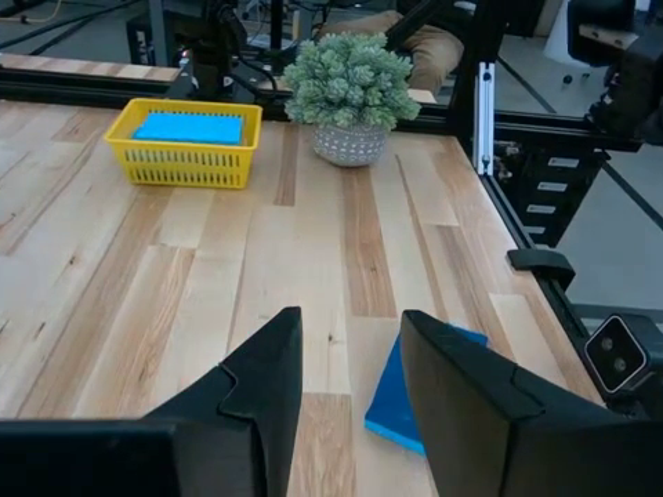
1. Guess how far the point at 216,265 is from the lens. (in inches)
16.1
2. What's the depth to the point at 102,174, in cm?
51.2
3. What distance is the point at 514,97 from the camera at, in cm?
356.0
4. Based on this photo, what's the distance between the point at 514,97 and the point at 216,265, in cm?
370.8
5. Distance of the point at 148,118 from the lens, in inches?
20.0
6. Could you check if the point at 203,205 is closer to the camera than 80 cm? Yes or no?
yes
